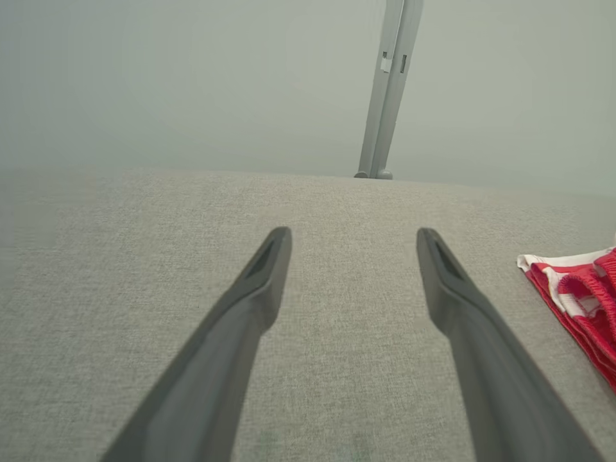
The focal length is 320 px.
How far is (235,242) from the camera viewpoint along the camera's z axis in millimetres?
265

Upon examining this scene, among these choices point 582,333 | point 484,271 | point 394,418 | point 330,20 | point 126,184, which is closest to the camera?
point 394,418

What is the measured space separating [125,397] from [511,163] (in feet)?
2.723

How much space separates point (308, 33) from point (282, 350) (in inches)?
20.63

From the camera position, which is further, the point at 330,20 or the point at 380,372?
the point at 330,20

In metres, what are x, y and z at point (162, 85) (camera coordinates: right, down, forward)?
(-0.249, -0.251, 0.553)

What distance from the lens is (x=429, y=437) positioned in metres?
0.156

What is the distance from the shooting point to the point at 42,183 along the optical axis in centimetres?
31.7

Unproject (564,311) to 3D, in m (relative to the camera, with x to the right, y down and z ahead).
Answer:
(0.193, 0.062, 0.214)

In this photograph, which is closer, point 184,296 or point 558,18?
point 184,296

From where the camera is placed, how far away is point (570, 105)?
61.8 centimetres

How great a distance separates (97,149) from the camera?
2.006ft

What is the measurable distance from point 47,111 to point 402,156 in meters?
0.672

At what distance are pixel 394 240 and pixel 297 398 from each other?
163 millimetres

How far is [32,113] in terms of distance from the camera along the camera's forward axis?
56.3 centimetres

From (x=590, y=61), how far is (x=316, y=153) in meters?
0.608

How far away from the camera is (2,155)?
23.62 inches

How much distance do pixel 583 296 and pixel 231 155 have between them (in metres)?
0.598

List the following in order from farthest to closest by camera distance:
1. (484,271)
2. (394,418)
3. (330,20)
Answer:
(330,20) → (484,271) → (394,418)

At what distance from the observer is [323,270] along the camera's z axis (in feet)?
0.798

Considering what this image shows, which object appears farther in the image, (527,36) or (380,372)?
(527,36)

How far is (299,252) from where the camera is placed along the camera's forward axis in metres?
0.259

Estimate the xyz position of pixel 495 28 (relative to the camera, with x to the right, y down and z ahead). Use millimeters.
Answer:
(348, -379, 526)
